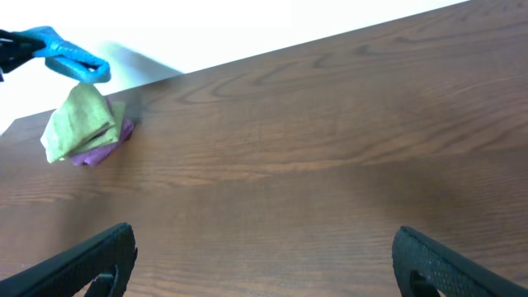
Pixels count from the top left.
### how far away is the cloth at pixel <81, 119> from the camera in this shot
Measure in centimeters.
57.3 cm

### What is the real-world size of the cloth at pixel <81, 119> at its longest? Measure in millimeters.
164 mm

